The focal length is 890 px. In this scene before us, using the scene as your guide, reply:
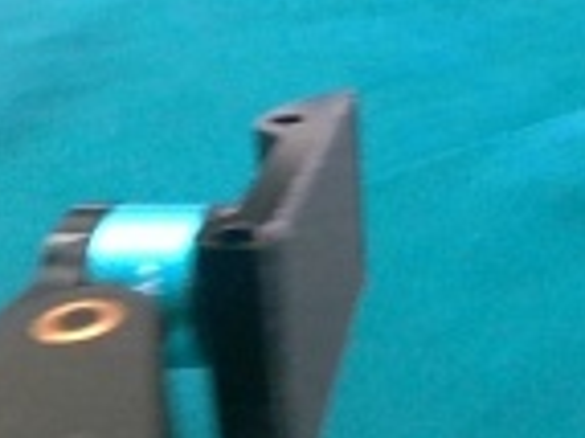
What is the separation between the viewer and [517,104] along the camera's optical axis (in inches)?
7.64

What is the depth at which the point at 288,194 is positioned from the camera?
8.6 centimetres

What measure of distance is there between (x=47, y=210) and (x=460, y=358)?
3.38 inches

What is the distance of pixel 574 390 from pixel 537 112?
0.216 feet

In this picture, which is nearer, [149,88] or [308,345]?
[308,345]

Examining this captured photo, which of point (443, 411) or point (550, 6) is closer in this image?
point (443, 411)

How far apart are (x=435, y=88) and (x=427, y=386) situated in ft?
0.239

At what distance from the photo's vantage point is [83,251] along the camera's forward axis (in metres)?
0.087

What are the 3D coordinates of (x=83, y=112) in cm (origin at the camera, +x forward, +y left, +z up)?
(20.2, 4.3, 2.3)

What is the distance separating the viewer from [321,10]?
0.218 meters

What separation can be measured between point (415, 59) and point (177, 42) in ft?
0.180

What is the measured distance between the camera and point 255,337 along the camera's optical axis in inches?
3.22

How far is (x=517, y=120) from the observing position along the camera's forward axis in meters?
0.191

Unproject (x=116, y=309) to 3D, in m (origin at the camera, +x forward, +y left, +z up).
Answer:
(0.076, 0.013, -0.007)

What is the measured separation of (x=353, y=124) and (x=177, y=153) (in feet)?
0.302

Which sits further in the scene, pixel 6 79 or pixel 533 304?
pixel 6 79

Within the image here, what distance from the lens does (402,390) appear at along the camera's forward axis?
0.159m

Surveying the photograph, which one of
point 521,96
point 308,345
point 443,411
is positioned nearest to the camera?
point 308,345

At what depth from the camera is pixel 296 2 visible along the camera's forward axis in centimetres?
22.0

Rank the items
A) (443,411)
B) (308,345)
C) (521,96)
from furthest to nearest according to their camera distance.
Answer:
(521,96) > (443,411) > (308,345)

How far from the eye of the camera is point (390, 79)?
203mm

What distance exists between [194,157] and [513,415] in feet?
0.280

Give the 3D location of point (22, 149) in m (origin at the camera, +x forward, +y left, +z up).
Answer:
(0.197, 0.053, 0.015)
